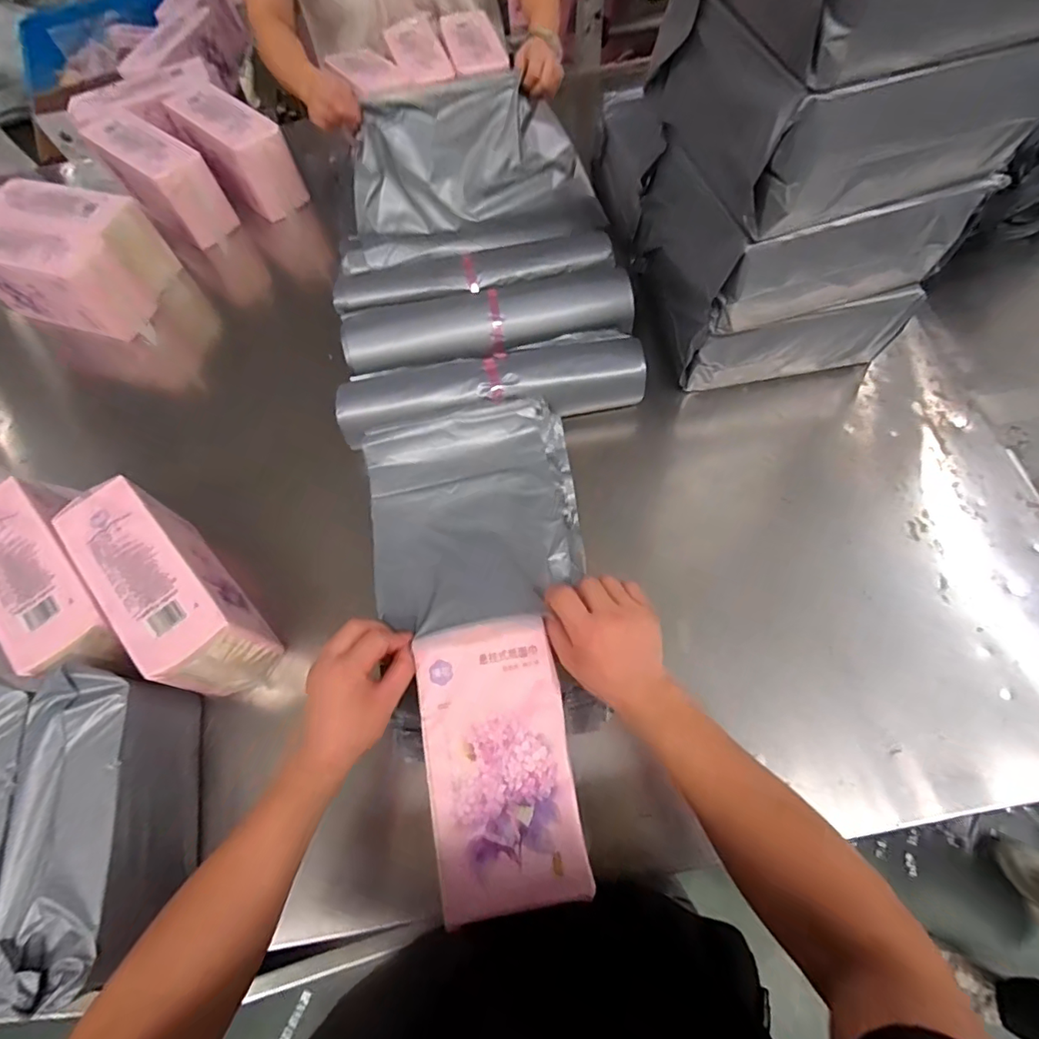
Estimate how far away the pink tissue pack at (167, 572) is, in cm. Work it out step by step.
Edge pixels: (89, 491), (241, 693)
Real size ≈ 28.1 cm
Size in pixels = √((241 − 89)² + (693 − 491)²) = 253 px
Focal length ≈ 540 px
Depth = focal length × real size / size in pixels = 540 × 28.1 / 253 = 60.0 cm
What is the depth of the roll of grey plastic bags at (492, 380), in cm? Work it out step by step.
Edge pixels: (335, 414), (647, 367)
Real size ≈ 42.0 cm
Size in pixels = √((647 − 335)² + (414 − 367)²) = 316 px
Depth = focal length × real size / size in pixels = 540 × 42.0 / 316 = 71.8 cm
